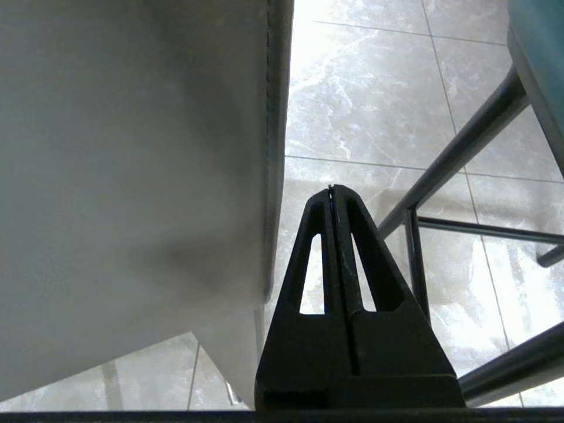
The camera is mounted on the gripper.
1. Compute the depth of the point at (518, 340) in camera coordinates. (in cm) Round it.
roughly 74 cm
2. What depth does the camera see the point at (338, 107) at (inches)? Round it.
roughly 42 in
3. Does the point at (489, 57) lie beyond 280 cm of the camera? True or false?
false
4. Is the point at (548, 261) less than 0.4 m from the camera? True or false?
false
